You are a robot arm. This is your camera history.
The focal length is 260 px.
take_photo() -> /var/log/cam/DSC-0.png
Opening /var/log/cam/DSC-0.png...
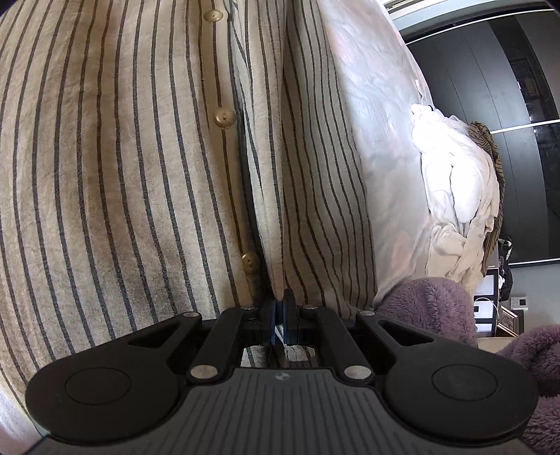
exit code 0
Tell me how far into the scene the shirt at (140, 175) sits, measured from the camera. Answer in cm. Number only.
11.4

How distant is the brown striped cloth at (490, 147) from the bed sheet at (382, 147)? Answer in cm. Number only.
44.8

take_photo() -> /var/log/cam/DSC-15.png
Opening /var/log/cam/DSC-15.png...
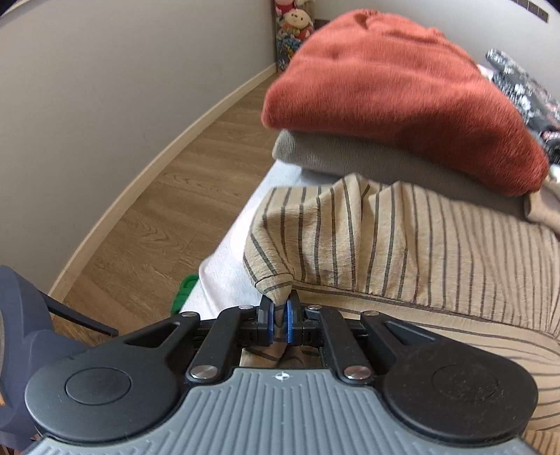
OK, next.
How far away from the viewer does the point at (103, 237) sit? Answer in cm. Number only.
82.6

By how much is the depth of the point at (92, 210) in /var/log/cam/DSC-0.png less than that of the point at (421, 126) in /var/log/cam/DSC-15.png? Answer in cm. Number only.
7.9

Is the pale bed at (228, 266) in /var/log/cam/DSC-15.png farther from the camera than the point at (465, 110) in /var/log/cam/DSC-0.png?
No

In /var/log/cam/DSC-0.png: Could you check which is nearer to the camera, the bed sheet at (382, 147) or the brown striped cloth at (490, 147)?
bed sheet

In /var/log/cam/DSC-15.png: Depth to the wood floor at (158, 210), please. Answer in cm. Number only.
90.7

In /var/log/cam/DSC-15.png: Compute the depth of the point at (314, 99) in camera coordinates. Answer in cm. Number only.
19.5

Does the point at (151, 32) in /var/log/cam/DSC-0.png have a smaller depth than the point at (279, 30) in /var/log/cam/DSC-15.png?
Yes

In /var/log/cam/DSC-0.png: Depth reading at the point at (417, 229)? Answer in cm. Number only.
40.3

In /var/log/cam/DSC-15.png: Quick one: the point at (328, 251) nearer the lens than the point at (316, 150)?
Yes

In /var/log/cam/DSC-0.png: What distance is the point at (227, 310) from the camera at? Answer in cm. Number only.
9.8

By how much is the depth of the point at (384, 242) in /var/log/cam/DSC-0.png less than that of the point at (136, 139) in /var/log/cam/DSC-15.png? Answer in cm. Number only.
52.8

